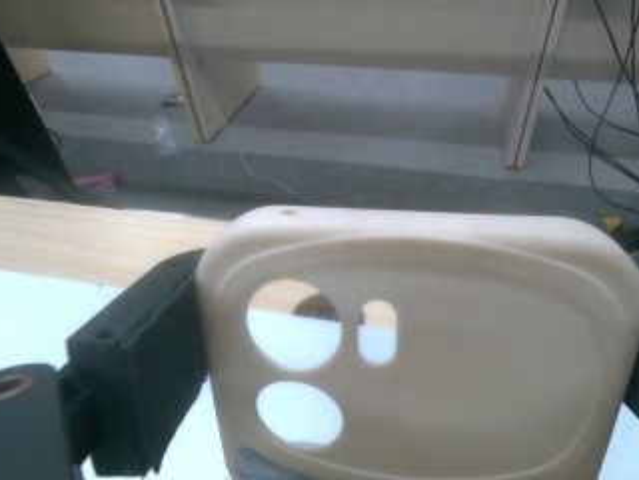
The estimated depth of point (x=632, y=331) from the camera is seven centimetres.
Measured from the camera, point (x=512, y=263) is seven centimetres away.
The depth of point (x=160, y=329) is seven centimetres.
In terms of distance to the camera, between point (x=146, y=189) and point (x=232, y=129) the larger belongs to point (x=232, y=129).
